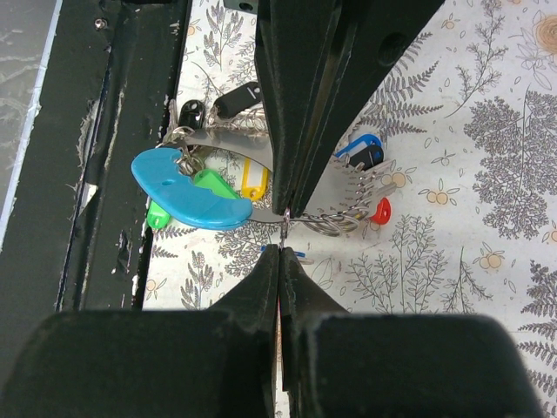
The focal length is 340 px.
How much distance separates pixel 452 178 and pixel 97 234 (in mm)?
293

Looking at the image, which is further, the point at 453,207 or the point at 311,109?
the point at 453,207

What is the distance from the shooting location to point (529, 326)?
0.246m

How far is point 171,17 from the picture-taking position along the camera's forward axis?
0.321 metres

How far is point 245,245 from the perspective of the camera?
271 millimetres

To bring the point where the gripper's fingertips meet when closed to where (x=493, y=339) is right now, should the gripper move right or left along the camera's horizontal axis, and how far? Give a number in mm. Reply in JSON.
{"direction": "right", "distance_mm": 21}

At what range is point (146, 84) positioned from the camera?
30.7 cm

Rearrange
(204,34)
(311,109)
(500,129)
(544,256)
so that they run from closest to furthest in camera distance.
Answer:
(311,109), (544,256), (500,129), (204,34)

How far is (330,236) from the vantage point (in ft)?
0.875

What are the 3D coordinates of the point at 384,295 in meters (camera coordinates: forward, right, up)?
(0.257, 0.077, -0.062)

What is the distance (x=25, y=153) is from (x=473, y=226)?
14.98 inches

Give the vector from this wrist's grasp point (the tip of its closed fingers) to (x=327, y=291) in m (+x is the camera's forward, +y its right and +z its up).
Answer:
(0.111, 0.036, -0.041)

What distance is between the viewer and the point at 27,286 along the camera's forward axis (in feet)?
0.885

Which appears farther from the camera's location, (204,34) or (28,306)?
(204,34)

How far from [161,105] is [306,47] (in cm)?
23.6

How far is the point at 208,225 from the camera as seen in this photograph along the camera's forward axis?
0.160 m

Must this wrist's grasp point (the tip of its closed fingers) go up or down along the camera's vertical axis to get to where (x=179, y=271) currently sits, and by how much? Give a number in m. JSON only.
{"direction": "down", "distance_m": 0.028}

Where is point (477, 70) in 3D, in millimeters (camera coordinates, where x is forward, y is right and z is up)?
(292, 169, 123)

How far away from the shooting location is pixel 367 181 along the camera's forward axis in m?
0.265

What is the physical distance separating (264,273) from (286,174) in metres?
0.043

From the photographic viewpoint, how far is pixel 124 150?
0.967 ft

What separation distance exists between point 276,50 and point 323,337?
0.301 ft

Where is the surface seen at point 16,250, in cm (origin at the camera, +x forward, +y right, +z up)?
(27.6, -21.7, -3.1)

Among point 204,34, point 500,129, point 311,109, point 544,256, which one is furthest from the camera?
point 204,34

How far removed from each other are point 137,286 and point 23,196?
0.423 feet

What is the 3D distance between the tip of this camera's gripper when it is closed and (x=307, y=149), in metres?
0.048

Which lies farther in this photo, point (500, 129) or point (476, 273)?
point (500, 129)
